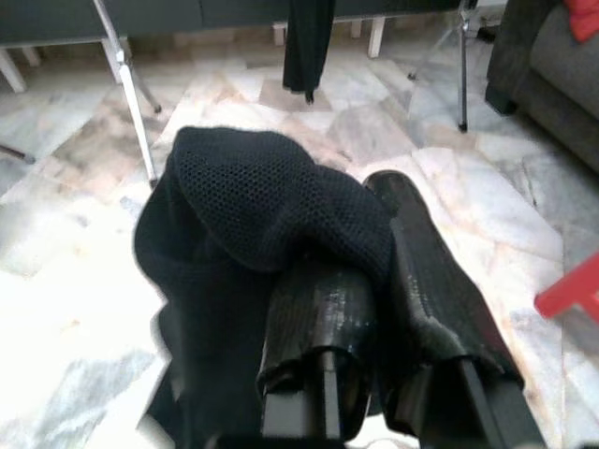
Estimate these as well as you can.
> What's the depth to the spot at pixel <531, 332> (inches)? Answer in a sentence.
From the viewpoint of this photo, the spot at pixel <531, 332> is 32.6 in away.
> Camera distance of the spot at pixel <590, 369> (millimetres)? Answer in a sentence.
The estimated depth of the spot at pixel <590, 369> from the camera is 782 mm.
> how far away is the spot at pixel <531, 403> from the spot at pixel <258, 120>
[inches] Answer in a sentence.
The direct distance between the spot at pixel <258, 120> and the spot at pixel <531, 403> works out to 44.3 in.
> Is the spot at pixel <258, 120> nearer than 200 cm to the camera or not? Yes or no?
Yes
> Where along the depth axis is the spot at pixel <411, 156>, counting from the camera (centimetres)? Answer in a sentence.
The spot at pixel <411, 156> lies at roughly 121.6 cm from the camera.
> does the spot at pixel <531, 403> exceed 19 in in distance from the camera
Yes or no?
Yes
